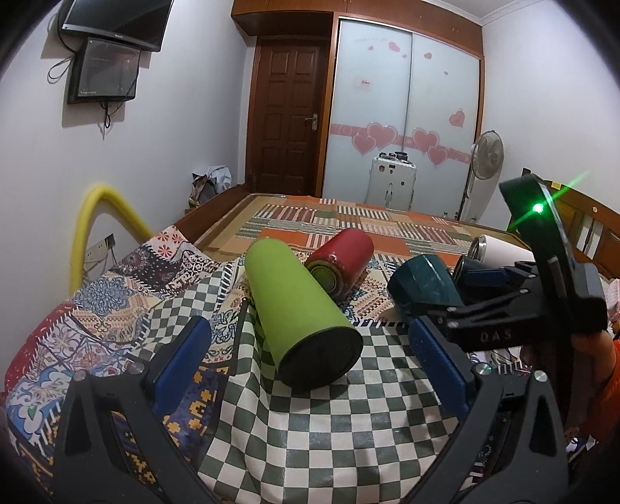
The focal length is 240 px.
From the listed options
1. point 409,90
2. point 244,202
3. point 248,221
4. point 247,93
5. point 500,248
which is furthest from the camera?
point 247,93

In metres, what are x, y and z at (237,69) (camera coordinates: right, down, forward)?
(-0.800, -1.965, 1.972)

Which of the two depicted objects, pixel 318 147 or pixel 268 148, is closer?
pixel 318 147

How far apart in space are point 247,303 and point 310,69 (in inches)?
111.01

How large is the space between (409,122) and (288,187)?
1.56 metres

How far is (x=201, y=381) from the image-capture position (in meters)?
0.14

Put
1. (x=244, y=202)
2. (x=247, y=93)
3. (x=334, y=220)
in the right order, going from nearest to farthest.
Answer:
1. (x=334, y=220)
2. (x=244, y=202)
3. (x=247, y=93)

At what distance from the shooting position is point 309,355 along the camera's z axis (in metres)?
0.14

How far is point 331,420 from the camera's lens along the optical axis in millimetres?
138

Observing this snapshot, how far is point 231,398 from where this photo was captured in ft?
0.42

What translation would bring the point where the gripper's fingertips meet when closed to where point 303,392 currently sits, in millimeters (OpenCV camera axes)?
(-5, 75, 29)

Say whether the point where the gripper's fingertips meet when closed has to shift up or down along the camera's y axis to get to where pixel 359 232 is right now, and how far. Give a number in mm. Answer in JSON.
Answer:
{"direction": "up", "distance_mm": 59}

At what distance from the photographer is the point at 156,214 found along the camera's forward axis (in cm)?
129.8

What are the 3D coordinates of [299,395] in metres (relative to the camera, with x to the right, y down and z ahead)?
(-0.008, 0.111, 0.157)

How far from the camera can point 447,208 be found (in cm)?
210.5

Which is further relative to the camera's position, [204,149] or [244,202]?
[204,149]

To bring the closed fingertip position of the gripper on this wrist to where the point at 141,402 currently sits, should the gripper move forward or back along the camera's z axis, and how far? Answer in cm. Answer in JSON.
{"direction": "back", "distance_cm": 8.3}

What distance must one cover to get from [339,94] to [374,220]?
55.02 inches

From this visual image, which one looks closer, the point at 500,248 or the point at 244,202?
the point at 500,248

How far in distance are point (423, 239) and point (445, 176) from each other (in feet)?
4.75

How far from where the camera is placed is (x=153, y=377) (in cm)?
6.0

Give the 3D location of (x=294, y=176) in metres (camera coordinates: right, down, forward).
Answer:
(-0.184, -0.852, 2.711)

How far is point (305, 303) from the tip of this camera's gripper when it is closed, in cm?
3.7

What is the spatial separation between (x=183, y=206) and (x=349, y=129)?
154.8 cm

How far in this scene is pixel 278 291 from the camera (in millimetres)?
186

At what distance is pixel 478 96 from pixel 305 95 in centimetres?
188.8

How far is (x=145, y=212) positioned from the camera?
1182mm
